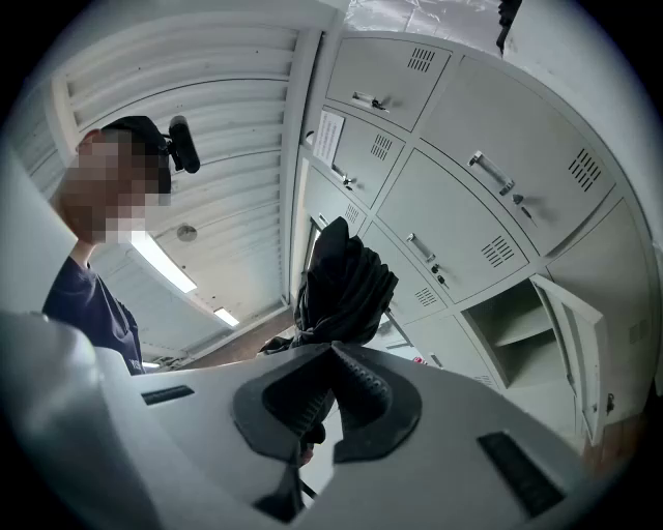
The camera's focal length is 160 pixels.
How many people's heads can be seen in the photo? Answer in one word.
One

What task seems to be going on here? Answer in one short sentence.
A gripper is holding a folded dark fabric item, perhaps to put it in a locker.

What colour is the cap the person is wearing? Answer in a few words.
Black

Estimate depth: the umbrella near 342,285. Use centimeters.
11.4 cm

